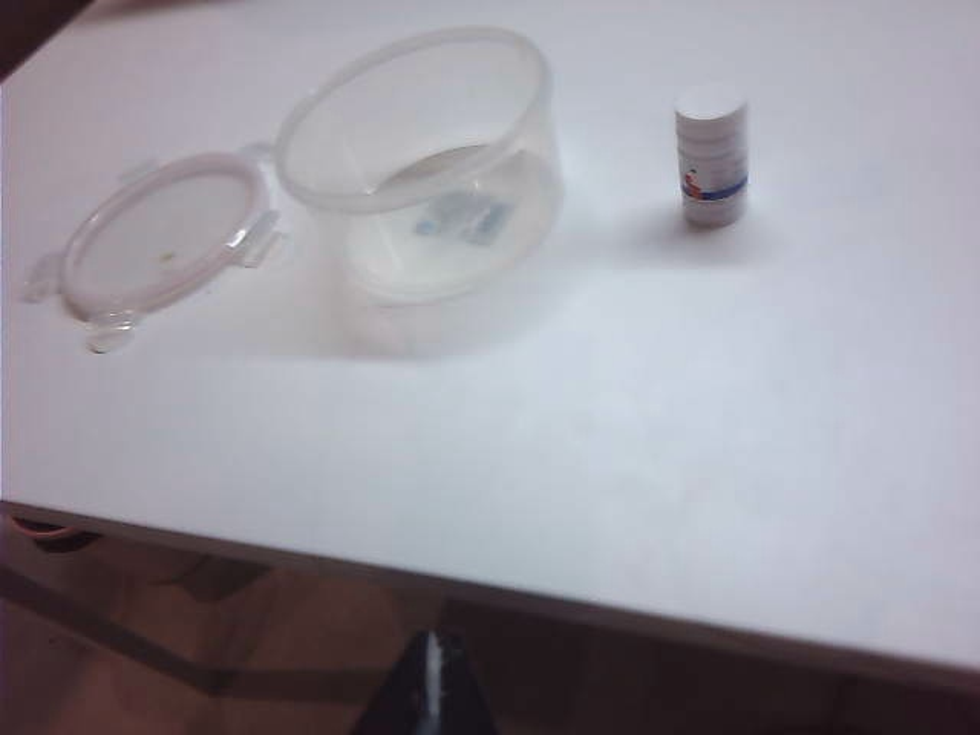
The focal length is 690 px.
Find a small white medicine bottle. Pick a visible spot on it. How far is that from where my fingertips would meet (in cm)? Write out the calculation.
Where the fingertips would meet: pixel (433, 636), depth: about 9.6 cm
Small white medicine bottle: pixel (714, 158), depth: about 32.7 cm
Ahead = object depth - fingertip depth = 32.7 - 9.6 = 23.1 cm
Right of the fingertips: about 11.0 cm
Down from the fingertips: about -13.4 cm
Total distance = sqrt(ahead^2 + right^2 + down^2) = sqrt(23.1^2 + 11.0^2 + (-13.4)^2) = 28.9 cm
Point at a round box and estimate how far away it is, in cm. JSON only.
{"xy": [415, 161], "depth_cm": 47.0}
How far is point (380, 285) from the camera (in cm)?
38.8
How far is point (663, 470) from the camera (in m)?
0.279
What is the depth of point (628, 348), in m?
0.323
